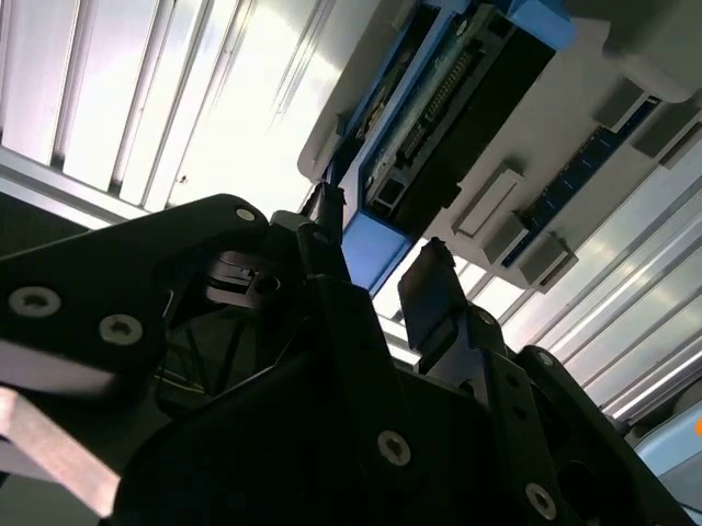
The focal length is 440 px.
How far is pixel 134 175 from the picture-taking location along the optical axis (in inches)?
12.03

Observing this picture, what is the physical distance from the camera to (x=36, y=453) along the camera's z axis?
2.38 inches

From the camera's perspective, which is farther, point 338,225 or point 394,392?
point 338,225

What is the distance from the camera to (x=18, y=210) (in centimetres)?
32.7

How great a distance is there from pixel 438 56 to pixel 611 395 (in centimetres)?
41.0

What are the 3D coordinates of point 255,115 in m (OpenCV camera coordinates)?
(-0.061, -0.094, 0.282)

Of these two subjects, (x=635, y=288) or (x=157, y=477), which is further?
(x=635, y=288)

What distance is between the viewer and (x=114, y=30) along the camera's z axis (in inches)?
10.06

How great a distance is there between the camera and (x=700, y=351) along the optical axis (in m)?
0.388

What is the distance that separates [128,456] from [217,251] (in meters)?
0.047

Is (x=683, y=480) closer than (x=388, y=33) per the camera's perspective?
No

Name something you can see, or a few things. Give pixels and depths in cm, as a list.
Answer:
- disk (461,100): 12.6 cm

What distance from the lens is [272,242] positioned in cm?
10.8

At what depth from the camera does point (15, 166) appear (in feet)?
0.986

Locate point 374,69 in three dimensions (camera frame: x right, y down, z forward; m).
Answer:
(0.015, -0.115, 0.260)

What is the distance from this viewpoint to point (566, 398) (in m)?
0.103

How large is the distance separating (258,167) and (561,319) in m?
0.279

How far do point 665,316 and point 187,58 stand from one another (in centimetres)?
41.9
